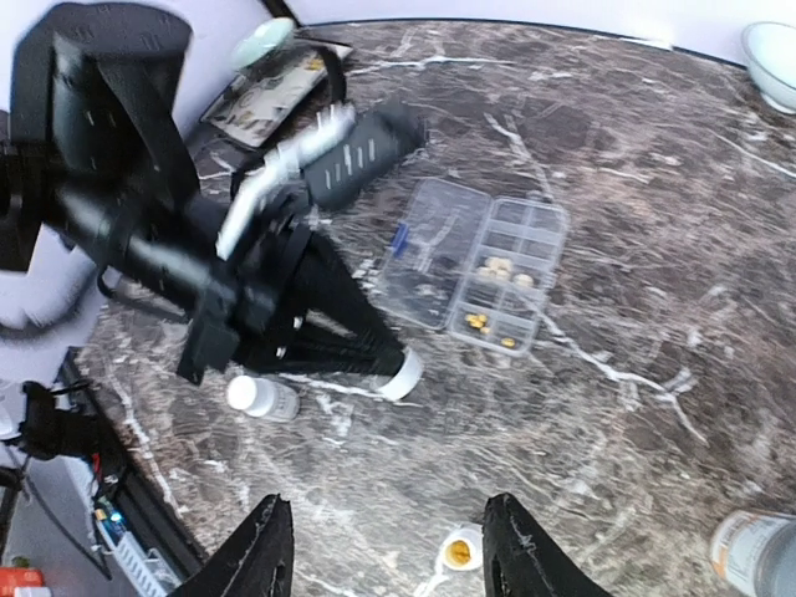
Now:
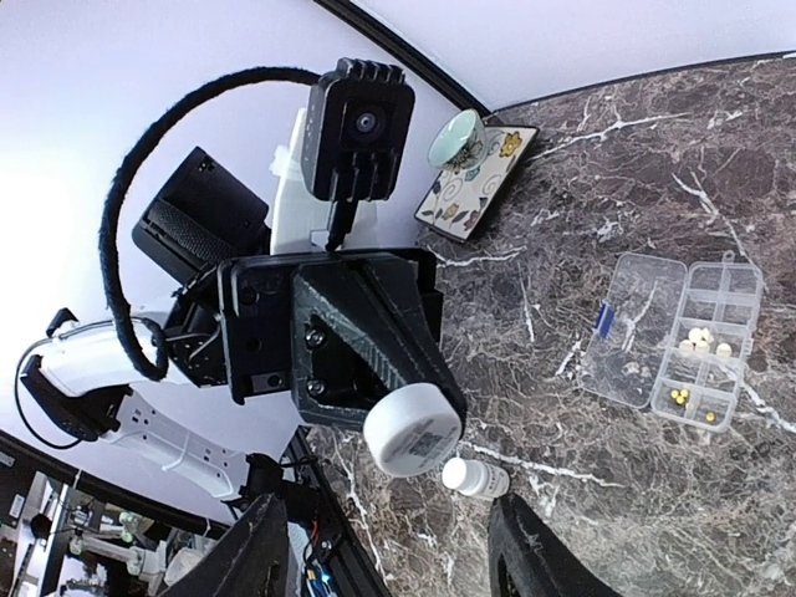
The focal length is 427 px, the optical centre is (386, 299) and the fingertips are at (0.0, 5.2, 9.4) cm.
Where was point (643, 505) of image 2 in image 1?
[443, 425]
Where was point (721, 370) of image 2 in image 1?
[519, 299]
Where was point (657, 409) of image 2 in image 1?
[454, 332]
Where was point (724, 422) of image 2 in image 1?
[523, 348]
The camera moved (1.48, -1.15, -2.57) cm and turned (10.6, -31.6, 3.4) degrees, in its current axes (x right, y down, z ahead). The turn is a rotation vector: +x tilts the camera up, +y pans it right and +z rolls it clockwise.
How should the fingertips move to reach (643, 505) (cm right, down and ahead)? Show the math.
Same point in image 1: (443, 425)
Lens distortion: too large to triangulate
Depth by eye ≈ 24.9 cm
Right of the camera ≈ 18.9 cm
Down from the camera ≈ 15.1 cm
Offset = (right, down, depth) − fingertips = (18.9, 15.1, 24.9) − (0.0, 5.2, 9.4) = (18.9, 9.9, 15.5) cm
Would closing now pinch that exact spot? no
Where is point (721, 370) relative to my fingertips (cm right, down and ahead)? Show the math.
Same point in image 1: (519, 299)
Lens distortion: too large to triangulate
Depth by eye ≈ 23.0 cm
Right of the camera ≈ 23.3 cm
Down from the camera ≈ 4.9 cm
Offset = (right, down, depth) − fingertips = (23.3, 4.9, 23.0) − (0.0, 5.2, 9.4) = (23.3, -0.3, 13.6) cm
Would closing now pinch that exact spot? no
